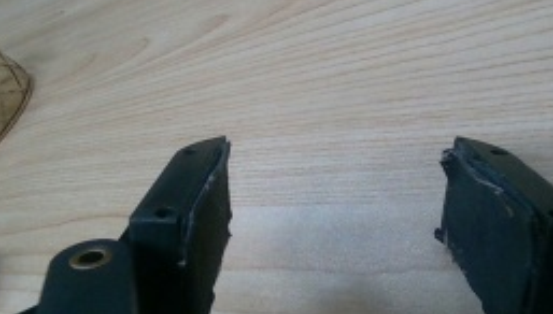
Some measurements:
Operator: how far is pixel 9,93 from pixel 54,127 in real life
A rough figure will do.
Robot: around 52 millimeters
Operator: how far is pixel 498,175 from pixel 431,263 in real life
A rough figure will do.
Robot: around 37 millimeters
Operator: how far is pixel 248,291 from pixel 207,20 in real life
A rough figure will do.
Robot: around 135 millimeters
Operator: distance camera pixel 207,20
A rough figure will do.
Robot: around 215 millimeters
